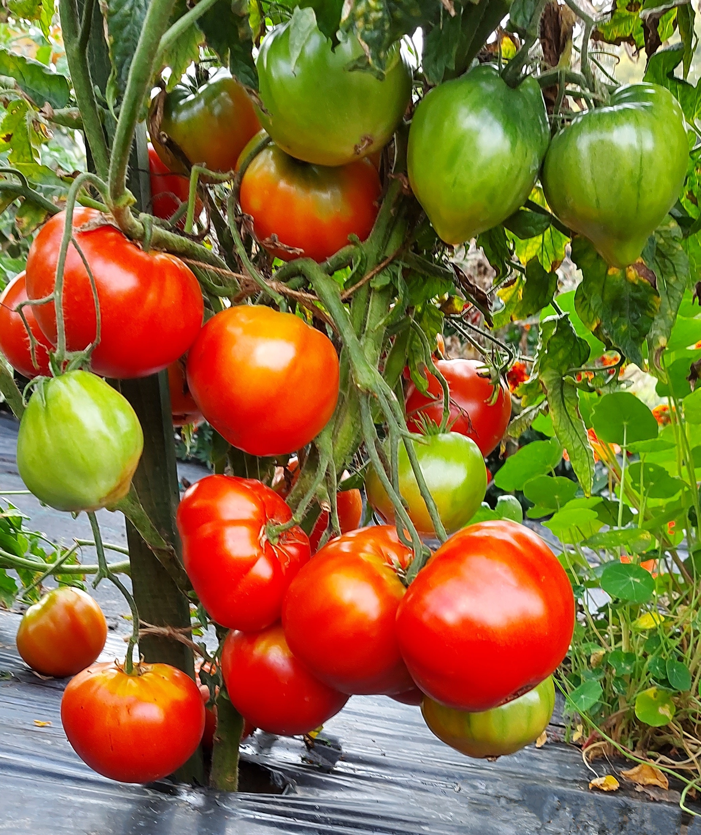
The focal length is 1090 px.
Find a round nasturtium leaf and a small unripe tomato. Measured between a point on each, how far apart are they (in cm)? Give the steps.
Round nasturtium leaf: at (623, 419), depth ≈ 88.2 cm
Small unripe tomato: at (62, 633), depth ≈ 81.9 cm
Difference across the image ≈ 46.6 cm
Depth difference = 88.2 − 81.9 = 6.3 cm
Distance = √(difference across the image² + depth difference²) = √(46.6² + 6.3²) = 47.0 cm
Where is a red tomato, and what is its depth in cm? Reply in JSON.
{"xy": [485, 616], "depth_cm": 47.9}
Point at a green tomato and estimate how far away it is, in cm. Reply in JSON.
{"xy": [618, 169], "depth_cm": 49.1}
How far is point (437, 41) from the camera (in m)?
0.490
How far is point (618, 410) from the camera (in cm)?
87.6
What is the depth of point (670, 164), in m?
0.495
